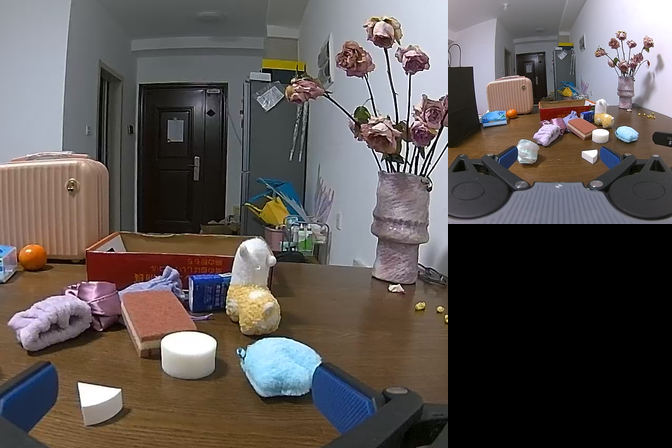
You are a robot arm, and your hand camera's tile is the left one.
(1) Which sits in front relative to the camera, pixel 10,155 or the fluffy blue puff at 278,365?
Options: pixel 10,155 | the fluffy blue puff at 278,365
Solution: the fluffy blue puff at 278,365
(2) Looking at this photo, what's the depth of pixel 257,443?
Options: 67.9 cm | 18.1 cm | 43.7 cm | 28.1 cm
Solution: 28.1 cm
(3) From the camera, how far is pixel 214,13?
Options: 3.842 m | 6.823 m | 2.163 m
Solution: 3.842 m
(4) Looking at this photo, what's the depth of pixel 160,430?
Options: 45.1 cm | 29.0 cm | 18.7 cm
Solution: 29.0 cm
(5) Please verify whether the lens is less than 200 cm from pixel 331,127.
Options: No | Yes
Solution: No
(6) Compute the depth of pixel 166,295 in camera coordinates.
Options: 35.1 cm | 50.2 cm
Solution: 50.2 cm
